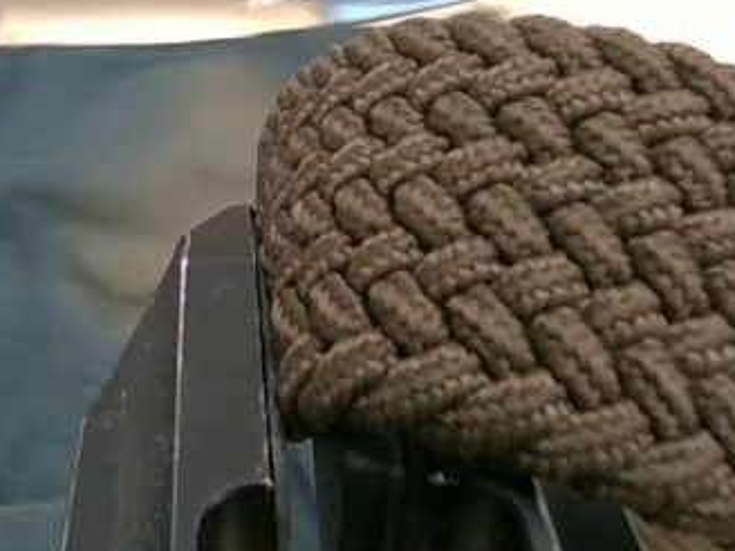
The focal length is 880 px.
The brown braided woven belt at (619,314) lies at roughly 6.3 cm from the camera.
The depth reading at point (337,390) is 6.3 cm.
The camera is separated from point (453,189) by 6.5 cm.
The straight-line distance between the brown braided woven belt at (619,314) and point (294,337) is 2.3 cm.
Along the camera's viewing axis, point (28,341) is 29.5 cm out.
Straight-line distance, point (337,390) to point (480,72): 2.7 cm.
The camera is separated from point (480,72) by 6.9 cm.
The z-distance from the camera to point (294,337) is 6.6 cm.
